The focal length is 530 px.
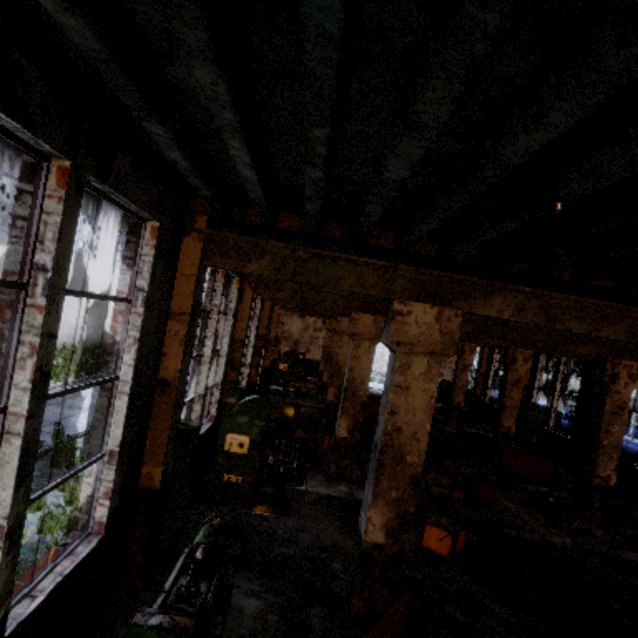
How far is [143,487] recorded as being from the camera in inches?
244

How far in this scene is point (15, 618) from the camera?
3691 millimetres

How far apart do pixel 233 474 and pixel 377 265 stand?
512 cm

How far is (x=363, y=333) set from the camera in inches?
485

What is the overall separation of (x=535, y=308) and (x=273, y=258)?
3191 mm

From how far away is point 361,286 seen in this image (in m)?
6.42

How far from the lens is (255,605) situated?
6.32m

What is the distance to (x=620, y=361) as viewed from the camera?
40.8 ft

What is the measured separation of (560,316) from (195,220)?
14.8 ft

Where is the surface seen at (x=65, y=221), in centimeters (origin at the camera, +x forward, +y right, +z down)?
(335, -161, -62)

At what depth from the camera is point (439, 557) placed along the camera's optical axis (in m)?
8.90

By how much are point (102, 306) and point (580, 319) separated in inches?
1104

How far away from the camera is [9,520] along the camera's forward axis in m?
3.27

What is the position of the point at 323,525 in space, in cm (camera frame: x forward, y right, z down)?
(933, 7, 366)

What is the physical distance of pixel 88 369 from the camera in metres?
20.7

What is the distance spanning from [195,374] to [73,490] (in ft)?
8.89

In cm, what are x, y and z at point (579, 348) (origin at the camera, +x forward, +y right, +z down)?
(1252, 605, 69)
